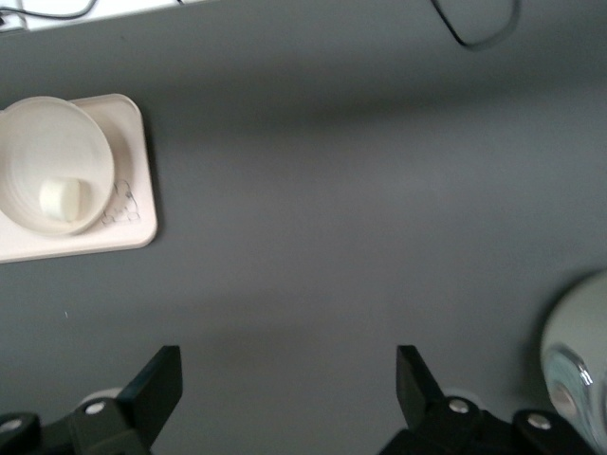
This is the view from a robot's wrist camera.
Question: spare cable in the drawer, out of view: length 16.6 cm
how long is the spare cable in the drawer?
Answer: 16.6 cm

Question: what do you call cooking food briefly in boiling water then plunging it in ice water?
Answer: Blanching

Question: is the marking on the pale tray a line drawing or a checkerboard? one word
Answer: Drawing

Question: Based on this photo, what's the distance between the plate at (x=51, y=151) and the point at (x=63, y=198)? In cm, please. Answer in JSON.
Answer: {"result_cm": 7.2}

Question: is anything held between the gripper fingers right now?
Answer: No, nothing there

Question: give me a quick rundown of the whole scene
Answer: A mostly empty grey surface is seen from above, with two black gripper fingers at the bottom edge. On the left, a round whitish dish holding a small pale chunk sits on a pale tray, and a round pale object with a shiny metal part is cut off on the right. Dark cables show along the top.

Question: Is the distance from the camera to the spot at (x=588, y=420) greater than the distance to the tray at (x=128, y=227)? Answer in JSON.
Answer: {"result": false}

